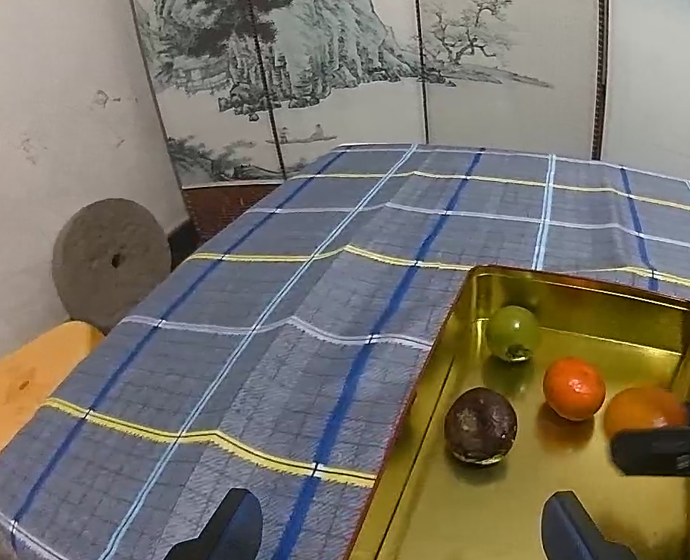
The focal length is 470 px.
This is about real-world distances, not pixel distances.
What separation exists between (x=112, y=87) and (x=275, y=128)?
67.1cm

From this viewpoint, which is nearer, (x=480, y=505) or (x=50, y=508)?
(x=480, y=505)

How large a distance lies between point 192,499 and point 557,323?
26.3 cm

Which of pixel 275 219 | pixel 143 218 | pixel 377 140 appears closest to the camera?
pixel 275 219

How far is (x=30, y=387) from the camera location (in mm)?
633

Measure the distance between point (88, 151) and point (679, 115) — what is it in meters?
1.71

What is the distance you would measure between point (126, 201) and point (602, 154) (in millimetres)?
1455

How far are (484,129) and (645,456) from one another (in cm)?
107.0

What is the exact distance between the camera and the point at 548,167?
583mm

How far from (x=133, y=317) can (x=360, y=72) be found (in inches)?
40.95

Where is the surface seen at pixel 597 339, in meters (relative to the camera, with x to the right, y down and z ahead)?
(0.177, 0.036, 0.291)

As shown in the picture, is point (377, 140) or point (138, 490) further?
point (377, 140)

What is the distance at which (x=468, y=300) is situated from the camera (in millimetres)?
299

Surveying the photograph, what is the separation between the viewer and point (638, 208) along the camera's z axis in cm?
46.2

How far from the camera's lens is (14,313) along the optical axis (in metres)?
1.22

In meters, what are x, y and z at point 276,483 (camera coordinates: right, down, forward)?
(-0.041, 0.113, 0.242)

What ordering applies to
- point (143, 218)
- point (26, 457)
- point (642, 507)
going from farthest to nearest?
1. point (143, 218)
2. point (26, 457)
3. point (642, 507)

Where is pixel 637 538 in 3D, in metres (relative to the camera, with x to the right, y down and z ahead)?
(0.145, 0.123, 0.170)

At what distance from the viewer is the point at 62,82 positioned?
50.00 inches

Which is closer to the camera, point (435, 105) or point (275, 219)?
point (275, 219)

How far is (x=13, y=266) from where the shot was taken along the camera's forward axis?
1.21 metres

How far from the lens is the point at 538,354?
0.29 metres

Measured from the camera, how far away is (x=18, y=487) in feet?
0.86
